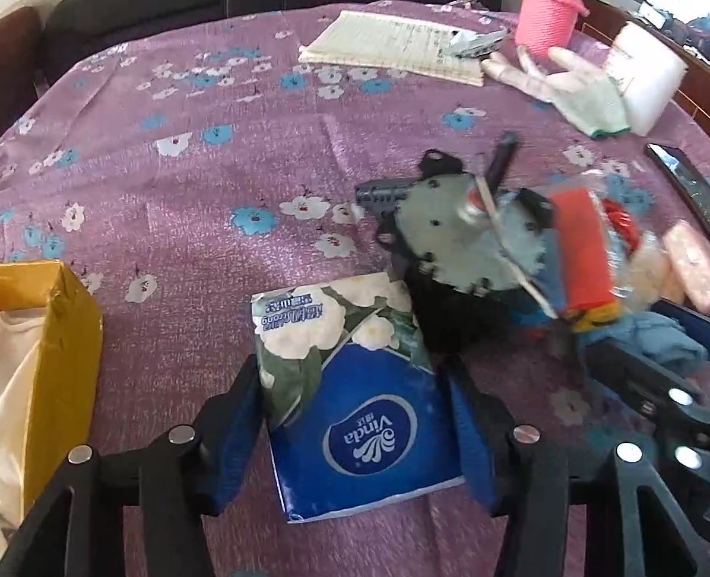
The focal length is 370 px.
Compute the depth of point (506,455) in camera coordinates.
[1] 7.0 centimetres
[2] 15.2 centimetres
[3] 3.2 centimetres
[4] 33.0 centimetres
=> [1] 7.0 centimetres
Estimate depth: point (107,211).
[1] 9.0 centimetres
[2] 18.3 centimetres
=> [2] 18.3 centimetres
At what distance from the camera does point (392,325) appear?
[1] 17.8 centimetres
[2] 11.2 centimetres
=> [2] 11.2 centimetres
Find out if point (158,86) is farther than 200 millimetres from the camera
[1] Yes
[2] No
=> [1] Yes
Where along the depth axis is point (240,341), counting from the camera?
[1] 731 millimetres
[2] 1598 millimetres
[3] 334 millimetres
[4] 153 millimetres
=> [4] 153 millimetres
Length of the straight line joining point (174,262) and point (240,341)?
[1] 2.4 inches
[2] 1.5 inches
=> [1] 2.4 inches
